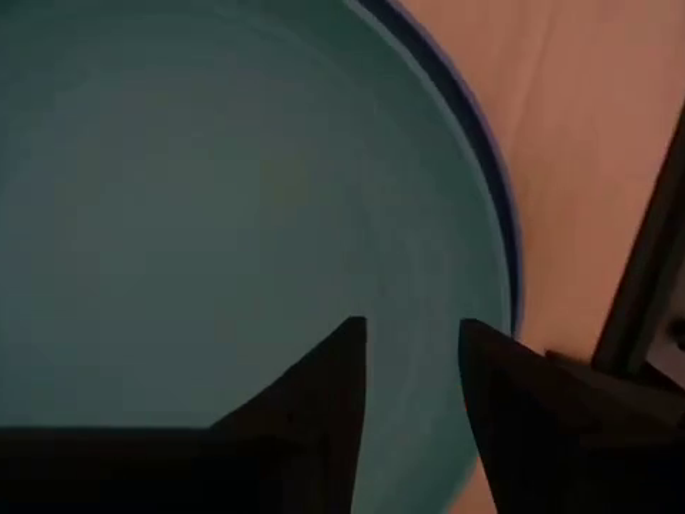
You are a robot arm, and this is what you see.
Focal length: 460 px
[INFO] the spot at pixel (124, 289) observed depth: 196 millimeters.
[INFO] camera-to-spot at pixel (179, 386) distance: 202 millimeters.
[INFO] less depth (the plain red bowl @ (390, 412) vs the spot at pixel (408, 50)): Plain red bowl not visible.
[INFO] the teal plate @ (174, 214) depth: 188 millimeters.
